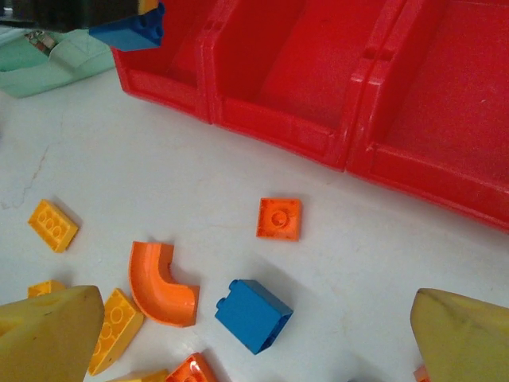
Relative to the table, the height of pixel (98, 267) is 0cm.
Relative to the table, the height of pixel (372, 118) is 6cm.
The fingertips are 15cm off the table.
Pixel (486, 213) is 3cm above the table.
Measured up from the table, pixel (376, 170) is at 4cm.
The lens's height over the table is 24cm.
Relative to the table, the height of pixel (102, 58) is 2cm.
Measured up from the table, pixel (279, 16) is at 3cm.
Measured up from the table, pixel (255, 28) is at 5cm.
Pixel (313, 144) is 4cm above the table.
